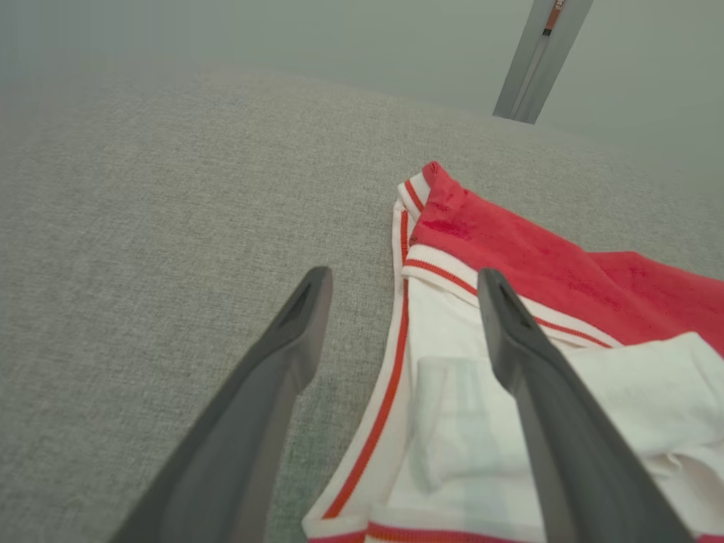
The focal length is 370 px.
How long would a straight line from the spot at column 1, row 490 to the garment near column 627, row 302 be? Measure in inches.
9.5
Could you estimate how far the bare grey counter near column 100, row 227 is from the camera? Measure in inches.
7.2
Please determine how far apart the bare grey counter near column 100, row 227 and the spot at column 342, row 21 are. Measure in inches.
21.3
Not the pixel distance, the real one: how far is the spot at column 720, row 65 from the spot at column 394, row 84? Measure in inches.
20.4
